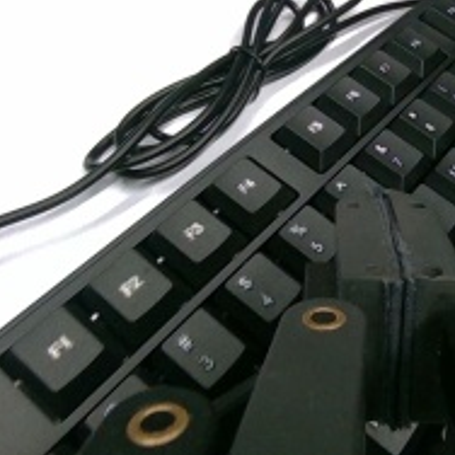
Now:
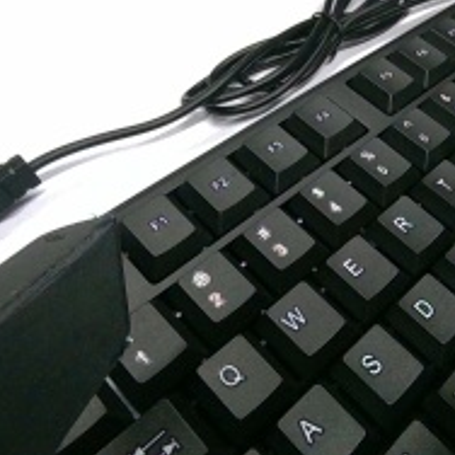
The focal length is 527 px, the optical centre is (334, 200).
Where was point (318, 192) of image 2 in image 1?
[245, 282]
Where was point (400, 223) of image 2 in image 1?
hidden
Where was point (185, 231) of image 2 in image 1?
[91, 353]
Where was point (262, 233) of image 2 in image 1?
[183, 343]
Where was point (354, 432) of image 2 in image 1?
out of view
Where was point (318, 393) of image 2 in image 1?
out of view
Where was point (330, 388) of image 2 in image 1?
out of view
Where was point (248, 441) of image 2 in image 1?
out of view
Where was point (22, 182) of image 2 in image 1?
out of view
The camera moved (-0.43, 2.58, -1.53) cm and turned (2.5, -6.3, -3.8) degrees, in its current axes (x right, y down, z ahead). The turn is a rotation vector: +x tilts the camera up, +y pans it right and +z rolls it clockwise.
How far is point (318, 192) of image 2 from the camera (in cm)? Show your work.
Same point in image 1: (245, 282)
Lens distortion: small
Corrected for the turn = (245, 282) rotated by (-2.5, 6.3, 3.8) degrees = (297, 300)
Parallax in y = 300 - 192 = 108 px
Pixels from centre = 300 - 200 = 100 px
Depth = (focal length × move down - pixels from centre × move ahead) / parallax = (527 × 2.58 - 100 × (-1.53)) / 108 = (1359.66 - (-153)) / 108 = 1512.66 / 108 = 14.0 cm
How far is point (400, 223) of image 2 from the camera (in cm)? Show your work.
Same point in image 1: hidden, so can't triangulate
Estimated depth ≈ 13.7 cm
